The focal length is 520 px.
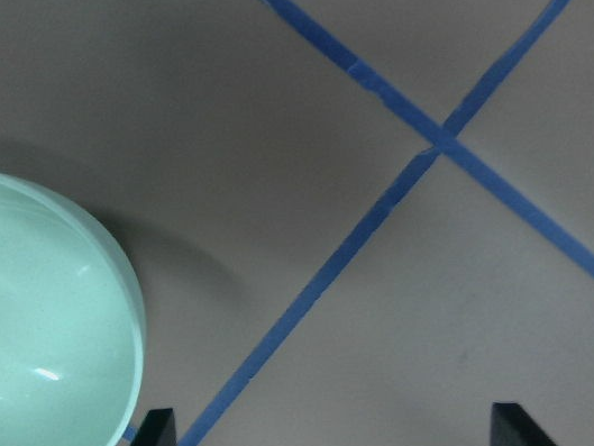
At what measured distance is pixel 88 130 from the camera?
0.824 ft

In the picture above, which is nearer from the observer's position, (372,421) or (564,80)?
(564,80)

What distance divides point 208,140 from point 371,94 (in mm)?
82

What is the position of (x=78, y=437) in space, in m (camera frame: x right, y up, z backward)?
(-0.105, -0.103, -0.247)

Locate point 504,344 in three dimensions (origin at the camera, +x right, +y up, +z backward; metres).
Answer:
(0.110, -0.064, -0.276)

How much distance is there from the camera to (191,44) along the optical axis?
0.24 m

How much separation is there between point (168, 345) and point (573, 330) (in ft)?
0.70

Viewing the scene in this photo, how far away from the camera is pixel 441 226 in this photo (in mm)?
264

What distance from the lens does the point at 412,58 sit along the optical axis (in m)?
0.25

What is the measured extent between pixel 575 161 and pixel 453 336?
0.353ft

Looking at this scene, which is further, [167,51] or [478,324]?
[478,324]

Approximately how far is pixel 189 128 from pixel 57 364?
0.451ft

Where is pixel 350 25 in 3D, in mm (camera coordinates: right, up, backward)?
(25, 93, -245)

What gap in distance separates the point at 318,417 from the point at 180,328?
8.9 centimetres

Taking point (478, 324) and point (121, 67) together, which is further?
point (478, 324)

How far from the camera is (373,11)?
244 mm

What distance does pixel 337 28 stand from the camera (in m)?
0.24

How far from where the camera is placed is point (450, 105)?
0.831 ft

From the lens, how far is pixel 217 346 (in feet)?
0.89

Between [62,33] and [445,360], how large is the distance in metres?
0.25

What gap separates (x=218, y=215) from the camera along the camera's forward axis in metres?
0.26
